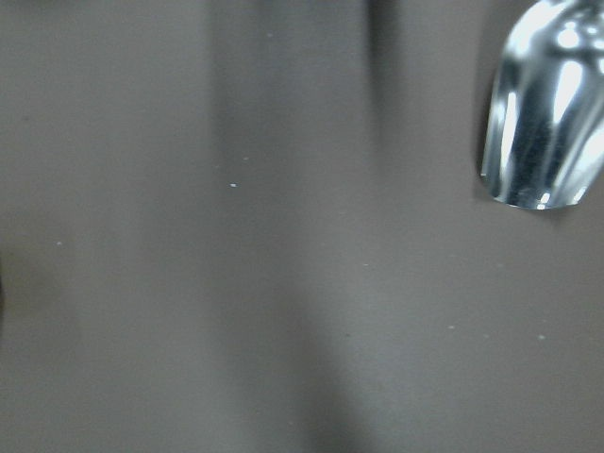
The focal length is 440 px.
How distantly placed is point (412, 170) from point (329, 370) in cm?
16.8

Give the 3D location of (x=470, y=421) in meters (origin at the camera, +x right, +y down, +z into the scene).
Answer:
(0.130, 0.152, 0.338)

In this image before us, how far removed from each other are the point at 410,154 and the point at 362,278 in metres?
0.101

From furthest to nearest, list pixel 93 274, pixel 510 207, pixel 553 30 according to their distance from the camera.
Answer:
pixel 93 274, pixel 510 207, pixel 553 30

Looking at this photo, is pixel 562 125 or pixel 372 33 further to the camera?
pixel 372 33

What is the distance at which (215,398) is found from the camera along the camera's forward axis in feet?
1.156

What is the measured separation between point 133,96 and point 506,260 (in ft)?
1.028

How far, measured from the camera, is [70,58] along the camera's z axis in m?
0.344

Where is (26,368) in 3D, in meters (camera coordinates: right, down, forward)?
(-0.231, 0.120, 0.364)

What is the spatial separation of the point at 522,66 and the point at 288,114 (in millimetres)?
167

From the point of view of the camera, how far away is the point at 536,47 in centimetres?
29.4

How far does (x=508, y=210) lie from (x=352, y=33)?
0.176 metres

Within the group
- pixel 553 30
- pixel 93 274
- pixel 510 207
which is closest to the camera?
pixel 553 30

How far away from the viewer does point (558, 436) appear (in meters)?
0.334

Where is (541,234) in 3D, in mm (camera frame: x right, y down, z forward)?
(177, 7, 325)

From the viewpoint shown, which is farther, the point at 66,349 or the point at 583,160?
the point at 66,349

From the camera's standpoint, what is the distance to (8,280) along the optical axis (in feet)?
1.182

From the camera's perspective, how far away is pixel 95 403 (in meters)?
0.361

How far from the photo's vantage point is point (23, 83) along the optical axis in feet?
1.142

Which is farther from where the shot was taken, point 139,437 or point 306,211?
point 139,437

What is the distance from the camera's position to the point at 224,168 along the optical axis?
34.0 cm

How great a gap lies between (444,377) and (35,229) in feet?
1.139

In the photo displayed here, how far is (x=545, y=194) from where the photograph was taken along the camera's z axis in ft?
1.019
